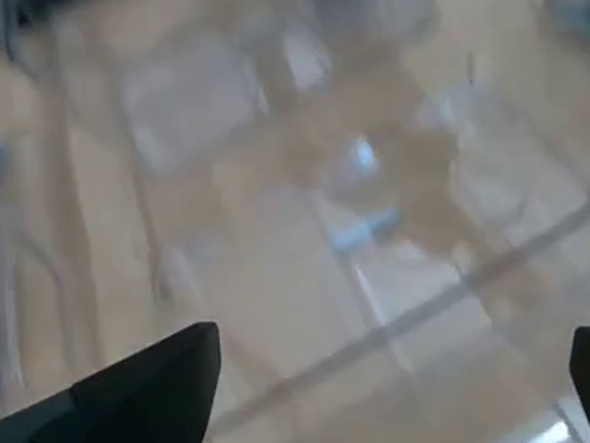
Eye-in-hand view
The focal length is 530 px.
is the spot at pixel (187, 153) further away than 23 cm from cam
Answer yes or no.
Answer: yes
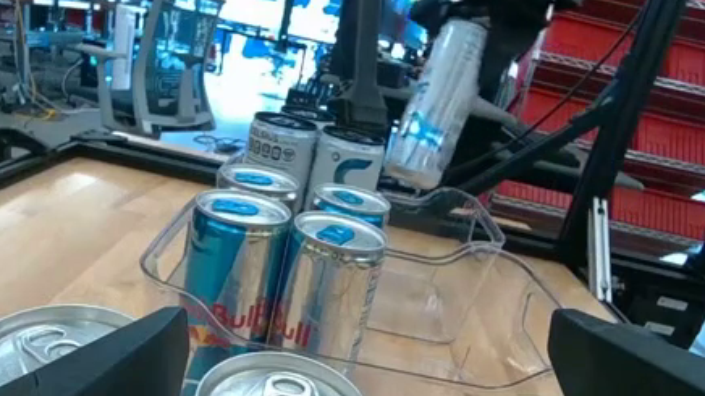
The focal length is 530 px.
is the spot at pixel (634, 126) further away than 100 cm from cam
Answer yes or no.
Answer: no
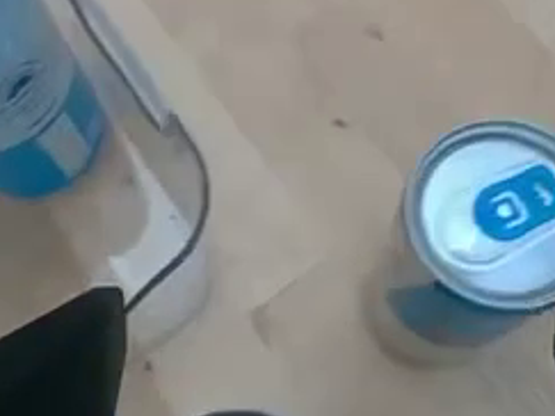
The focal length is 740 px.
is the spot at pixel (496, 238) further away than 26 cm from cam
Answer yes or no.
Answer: no
